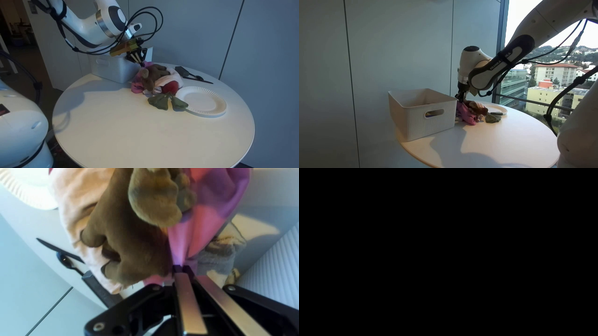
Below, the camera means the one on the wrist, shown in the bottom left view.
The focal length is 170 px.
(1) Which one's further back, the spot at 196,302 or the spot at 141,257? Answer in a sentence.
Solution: It would be the spot at 141,257.
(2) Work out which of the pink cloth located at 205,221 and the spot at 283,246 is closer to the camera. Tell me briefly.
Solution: the pink cloth located at 205,221
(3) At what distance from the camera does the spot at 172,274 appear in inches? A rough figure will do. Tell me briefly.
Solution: About 6 inches.
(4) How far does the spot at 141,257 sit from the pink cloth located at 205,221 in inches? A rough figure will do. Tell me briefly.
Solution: Straight line: 3 inches.
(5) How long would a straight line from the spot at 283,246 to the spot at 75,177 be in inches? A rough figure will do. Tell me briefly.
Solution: Close to 10 inches.
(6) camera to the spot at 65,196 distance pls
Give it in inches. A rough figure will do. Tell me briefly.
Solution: Approximately 8 inches.
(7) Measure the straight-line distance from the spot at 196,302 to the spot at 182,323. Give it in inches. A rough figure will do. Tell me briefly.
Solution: ~1 inch
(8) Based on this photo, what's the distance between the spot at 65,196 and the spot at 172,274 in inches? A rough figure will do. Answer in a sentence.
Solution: My estimate is 6 inches.
